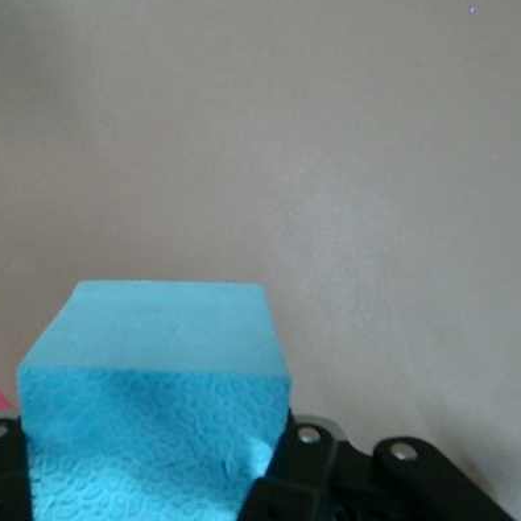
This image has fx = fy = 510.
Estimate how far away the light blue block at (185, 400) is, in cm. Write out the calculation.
Real size ≈ 5.6 cm
Edges: (20, 400), (288, 400)
Size in pixels = 288 - 20 = 268 px
Distance = focal length · real size / size in pixels = 510 · 5.6 / 268 = 10.7 cm
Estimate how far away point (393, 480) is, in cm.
10.1
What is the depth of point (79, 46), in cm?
40.5
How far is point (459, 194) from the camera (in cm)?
46.2
